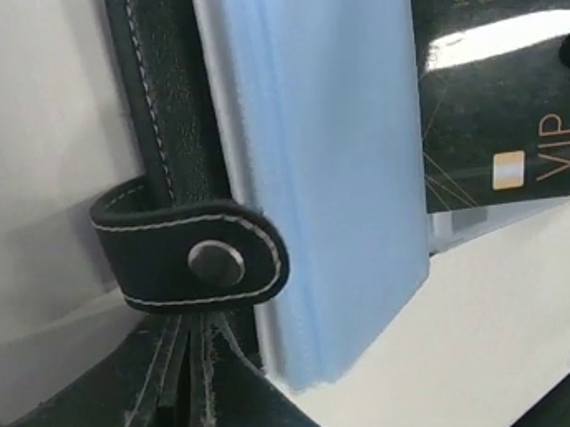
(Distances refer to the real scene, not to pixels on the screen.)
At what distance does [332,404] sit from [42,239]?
0.366 feet

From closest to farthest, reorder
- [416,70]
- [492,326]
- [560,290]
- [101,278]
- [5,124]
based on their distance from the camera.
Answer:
[5,124] → [101,278] → [416,70] → [492,326] → [560,290]

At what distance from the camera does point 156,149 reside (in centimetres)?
12.5

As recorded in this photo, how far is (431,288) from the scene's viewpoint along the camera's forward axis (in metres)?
0.216

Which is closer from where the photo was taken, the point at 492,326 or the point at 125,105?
the point at 125,105

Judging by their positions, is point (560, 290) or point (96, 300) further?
point (560, 290)

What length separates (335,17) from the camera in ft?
0.453

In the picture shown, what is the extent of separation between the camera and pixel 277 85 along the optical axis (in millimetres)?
128

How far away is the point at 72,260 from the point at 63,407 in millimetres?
52

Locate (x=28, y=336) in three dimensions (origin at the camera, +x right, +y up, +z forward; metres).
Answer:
(-0.051, -0.024, 0.123)

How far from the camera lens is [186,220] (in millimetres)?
107

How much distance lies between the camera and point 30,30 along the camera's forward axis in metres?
0.109

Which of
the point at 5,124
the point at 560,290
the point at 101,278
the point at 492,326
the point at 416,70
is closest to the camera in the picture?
the point at 5,124

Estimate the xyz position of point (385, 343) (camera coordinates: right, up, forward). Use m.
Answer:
(0.031, -0.041, 0.206)

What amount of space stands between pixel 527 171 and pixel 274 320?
8.8 cm

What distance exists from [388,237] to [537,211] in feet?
0.287

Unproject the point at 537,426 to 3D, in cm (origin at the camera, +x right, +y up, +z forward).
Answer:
(11.2, -9.5, 29.9)

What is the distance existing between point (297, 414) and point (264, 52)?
71 mm

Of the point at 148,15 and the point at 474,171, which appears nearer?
the point at 148,15

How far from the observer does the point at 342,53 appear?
142 mm

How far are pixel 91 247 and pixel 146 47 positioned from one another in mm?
41

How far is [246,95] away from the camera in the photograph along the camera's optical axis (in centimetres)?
12.5

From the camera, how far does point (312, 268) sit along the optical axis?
0.144 meters
